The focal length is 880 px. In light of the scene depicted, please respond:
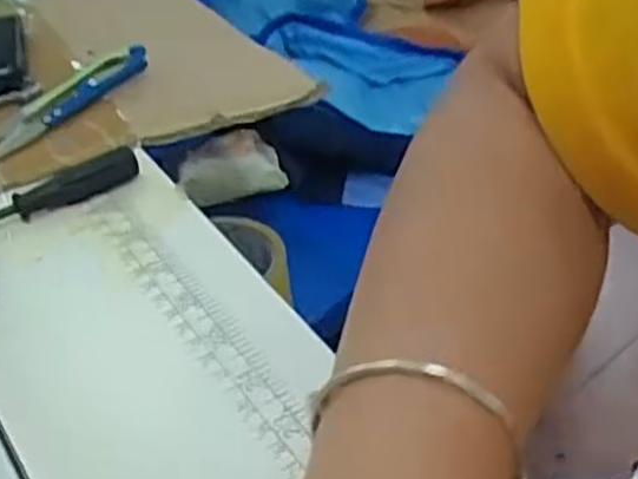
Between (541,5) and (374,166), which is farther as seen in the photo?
(374,166)

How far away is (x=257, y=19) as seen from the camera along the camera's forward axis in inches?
33.59

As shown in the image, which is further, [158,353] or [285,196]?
[285,196]

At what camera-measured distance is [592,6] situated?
0.259 m

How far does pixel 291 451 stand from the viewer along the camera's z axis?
30.1cm

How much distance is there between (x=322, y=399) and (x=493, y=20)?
0.806m

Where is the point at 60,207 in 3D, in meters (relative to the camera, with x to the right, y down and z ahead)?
(-0.122, -0.016, 0.407)

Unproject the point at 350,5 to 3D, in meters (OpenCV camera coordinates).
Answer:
(0.033, -0.251, 0.971)

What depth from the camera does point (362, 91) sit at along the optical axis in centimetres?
85.1

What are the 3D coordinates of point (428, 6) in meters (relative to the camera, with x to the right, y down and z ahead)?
(0.113, -0.243, 0.956)

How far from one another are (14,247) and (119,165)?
0.063m

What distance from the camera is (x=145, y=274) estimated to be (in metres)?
0.369

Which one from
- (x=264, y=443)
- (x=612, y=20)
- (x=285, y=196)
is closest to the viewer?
(x=612, y=20)

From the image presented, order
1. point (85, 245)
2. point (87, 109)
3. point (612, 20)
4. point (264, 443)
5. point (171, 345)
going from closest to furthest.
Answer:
point (612, 20) < point (264, 443) < point (171, 345) < point (85, 245) < point (87, 109)

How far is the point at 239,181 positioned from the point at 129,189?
12.47 inches

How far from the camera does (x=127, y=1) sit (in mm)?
582

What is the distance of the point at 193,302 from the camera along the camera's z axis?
0.355m

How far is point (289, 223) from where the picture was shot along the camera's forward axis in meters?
0.773

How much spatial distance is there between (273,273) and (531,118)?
1.211 ft

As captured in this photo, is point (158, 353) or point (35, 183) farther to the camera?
point (35, 183)

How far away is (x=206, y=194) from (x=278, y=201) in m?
0.064

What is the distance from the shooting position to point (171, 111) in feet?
1.514

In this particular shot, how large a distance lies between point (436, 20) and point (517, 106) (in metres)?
0.705
